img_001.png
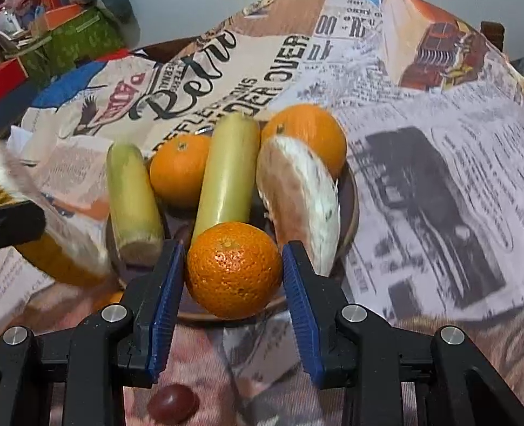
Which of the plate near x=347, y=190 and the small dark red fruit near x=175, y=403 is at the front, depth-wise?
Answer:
the small dark red fruit
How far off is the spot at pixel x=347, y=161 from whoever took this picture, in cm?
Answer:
26.7 cm
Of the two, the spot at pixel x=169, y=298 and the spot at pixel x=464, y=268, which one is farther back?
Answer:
the spot at pixel x=464, y=268
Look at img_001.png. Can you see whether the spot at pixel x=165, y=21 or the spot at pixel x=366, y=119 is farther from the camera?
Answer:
the spot at pixel x=165, y=21
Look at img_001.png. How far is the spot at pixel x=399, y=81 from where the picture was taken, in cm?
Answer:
35.5 cm
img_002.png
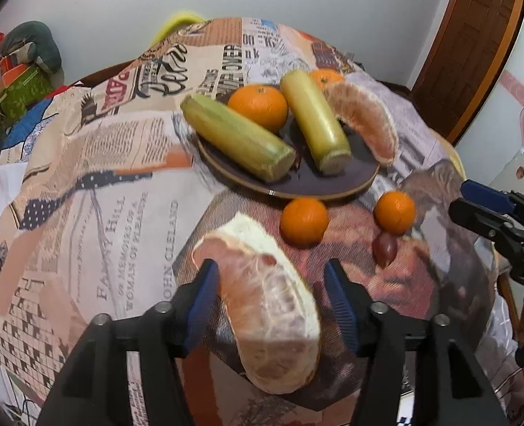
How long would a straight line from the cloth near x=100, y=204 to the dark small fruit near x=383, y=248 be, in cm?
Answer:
22.7 cm
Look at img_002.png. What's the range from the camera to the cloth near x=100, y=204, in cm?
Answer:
15.2 cm
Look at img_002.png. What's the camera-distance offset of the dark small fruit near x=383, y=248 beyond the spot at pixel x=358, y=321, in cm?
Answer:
7.9 cm
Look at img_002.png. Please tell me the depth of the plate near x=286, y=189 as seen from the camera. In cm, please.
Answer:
17.9 cm
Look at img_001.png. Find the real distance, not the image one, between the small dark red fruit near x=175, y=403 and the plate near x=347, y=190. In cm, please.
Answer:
17.7 cm
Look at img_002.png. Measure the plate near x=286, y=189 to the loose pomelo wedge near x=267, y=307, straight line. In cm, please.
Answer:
9.5 cm
